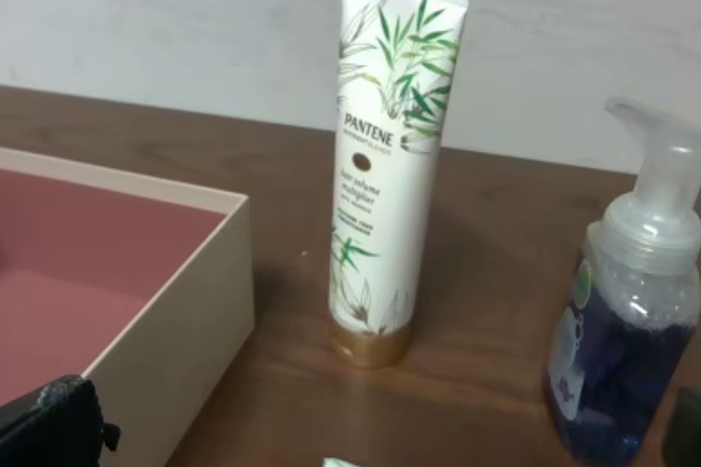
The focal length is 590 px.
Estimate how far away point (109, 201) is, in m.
0.333
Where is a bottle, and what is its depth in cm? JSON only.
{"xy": [627, 321], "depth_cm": 25.0}
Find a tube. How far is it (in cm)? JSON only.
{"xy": [403, 11], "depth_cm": 24.9}
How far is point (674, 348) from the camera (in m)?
0.251
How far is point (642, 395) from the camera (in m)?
0.265
